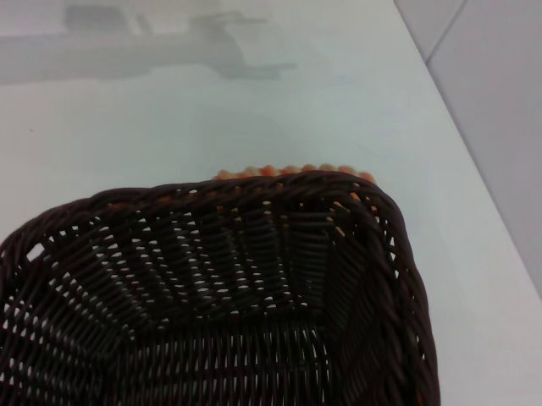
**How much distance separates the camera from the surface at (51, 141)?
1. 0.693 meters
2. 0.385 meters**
2.

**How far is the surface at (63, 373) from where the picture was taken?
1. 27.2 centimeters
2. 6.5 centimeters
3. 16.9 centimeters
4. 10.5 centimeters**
1.

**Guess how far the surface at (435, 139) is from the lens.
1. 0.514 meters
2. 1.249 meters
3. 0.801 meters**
1.

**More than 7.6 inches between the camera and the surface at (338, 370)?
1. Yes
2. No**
1.

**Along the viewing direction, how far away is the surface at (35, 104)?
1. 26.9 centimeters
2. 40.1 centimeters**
2.

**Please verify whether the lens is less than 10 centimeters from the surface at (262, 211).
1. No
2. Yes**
1.

